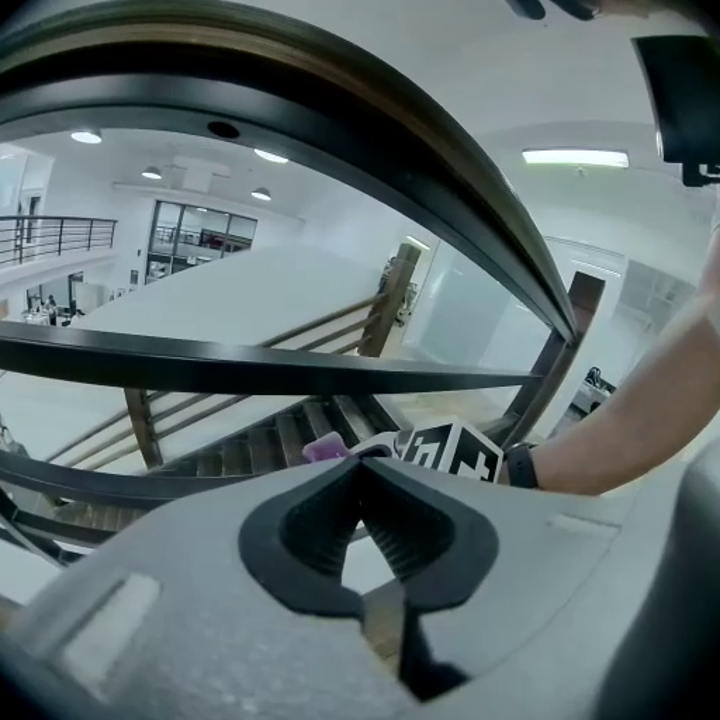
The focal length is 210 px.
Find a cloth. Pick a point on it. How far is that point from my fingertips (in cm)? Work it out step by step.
Where the fingertips would meet: pixel (371, 452), depth ~ 11.0 cm
Cloth: pixel (322, 452), depth ~ 24.7 cm
Ahead = object depth - fingertip depth = 24.7 - 11.0 = 13.7 cm
Right of the fingertips ~ -4.9 cm
Down from the fingertips ~ 6.7 cm
Distance = sqrt(ahead**2 + right**2 + down**2) = sqrt(13.7**2 + (-4.9)**2 + 6.7**2) = 16.0 cm
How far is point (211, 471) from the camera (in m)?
1.421
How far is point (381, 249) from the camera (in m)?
2.672
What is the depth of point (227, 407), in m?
1.634
